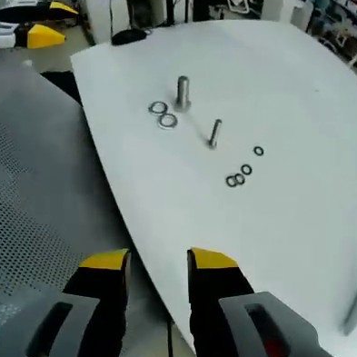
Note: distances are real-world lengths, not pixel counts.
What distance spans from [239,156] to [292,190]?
0.11 meters

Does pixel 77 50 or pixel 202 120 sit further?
pixel 77 50

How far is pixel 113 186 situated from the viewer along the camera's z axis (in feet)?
0.89

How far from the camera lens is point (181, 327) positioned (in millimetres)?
193

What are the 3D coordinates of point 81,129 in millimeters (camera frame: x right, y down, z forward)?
(-184, -93, 325)

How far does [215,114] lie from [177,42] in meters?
0.32

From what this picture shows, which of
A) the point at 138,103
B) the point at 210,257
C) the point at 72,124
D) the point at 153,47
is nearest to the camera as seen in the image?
the point at 210,257

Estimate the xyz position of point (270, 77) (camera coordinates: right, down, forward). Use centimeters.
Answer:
(24.7, -25.1, 40.7)

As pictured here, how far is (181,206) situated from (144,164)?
8.4 centimetres

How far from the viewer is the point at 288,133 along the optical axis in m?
0.33

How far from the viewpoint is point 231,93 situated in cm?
36.6

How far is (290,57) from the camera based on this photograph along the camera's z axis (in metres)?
0.48

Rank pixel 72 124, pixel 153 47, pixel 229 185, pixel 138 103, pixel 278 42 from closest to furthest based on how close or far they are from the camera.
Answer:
pixel 229 185 < pixel 72 124 < pixel 138 103 < pixel 153 47 < pixel 278 42

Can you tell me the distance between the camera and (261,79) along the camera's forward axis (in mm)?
399

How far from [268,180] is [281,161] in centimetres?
5.0

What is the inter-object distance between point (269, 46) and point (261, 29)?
19.3 cm

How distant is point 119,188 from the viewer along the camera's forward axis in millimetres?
270

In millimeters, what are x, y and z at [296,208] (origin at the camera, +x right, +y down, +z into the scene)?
(193, 51, 267)

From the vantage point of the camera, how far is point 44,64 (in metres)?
1.82

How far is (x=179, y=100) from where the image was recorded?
32.0 centimetres

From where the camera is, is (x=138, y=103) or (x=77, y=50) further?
(x=77, y=50)

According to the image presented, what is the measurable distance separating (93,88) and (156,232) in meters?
0.34

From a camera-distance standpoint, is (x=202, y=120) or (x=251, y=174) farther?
(x=202, y=120)
